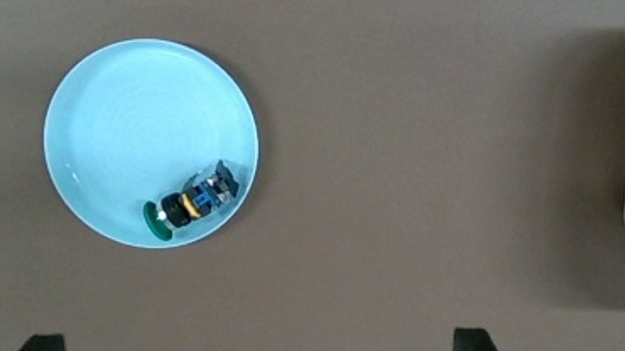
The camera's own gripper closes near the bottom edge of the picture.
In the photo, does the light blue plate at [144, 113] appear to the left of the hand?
yep

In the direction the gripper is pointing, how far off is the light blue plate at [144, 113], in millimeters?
412

